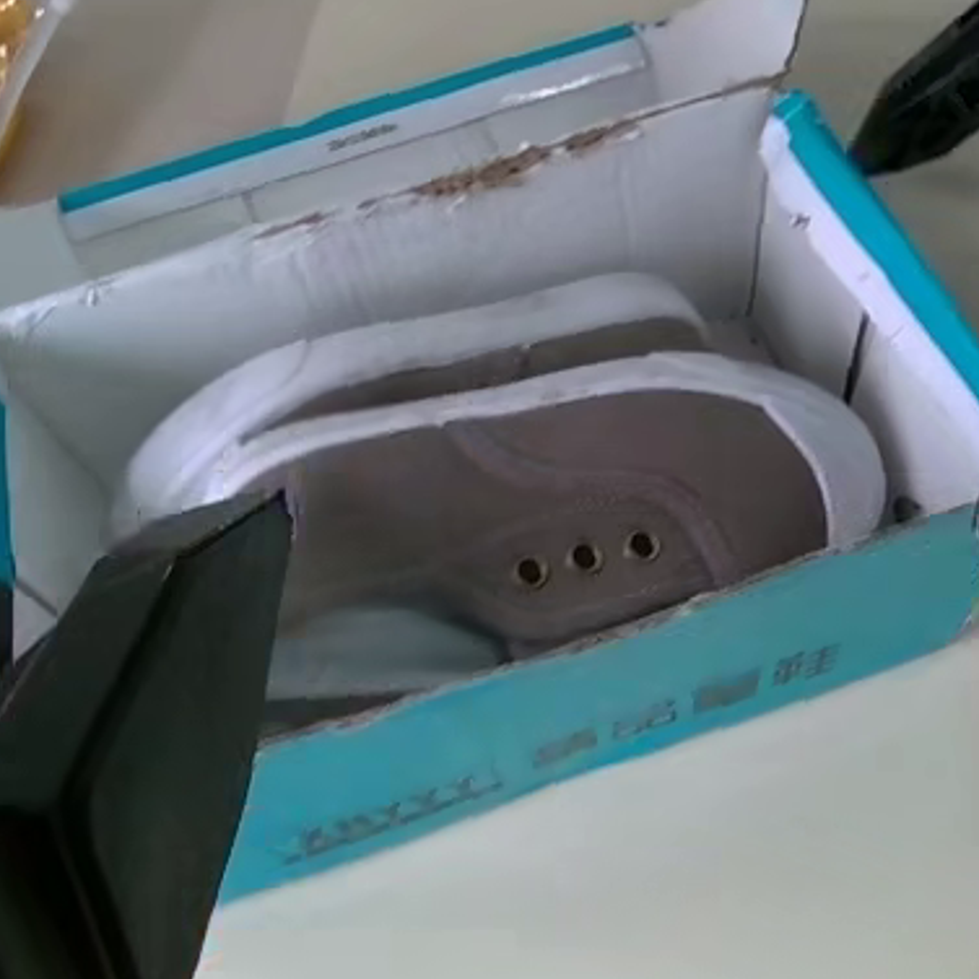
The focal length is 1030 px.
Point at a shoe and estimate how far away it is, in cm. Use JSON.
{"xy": [616, 315], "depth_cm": 23.9}
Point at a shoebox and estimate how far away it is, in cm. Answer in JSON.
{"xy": [650, 149], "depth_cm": 25.0}
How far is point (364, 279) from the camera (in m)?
0.25
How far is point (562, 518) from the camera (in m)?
0.22
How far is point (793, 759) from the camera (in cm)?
22.7
